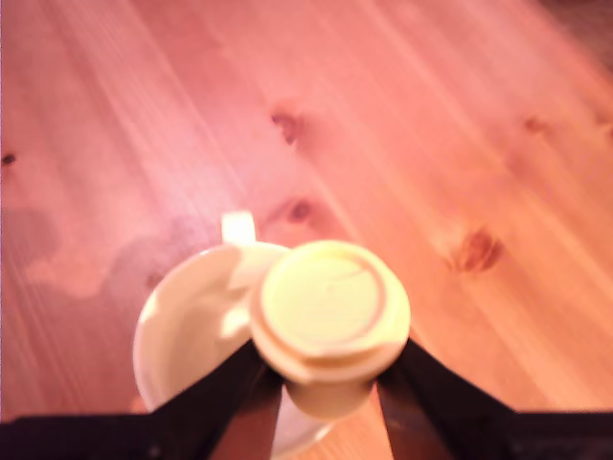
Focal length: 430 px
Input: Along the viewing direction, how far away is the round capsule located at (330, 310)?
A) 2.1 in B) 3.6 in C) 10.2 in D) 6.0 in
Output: B)
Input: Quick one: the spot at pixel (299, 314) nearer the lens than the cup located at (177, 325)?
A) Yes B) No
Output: A)
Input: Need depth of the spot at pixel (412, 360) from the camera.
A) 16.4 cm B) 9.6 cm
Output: B)
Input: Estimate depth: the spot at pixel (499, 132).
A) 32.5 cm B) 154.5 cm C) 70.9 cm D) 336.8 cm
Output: A)
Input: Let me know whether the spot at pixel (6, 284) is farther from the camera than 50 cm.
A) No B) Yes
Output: A)
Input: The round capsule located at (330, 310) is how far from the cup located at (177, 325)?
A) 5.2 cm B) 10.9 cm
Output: B)
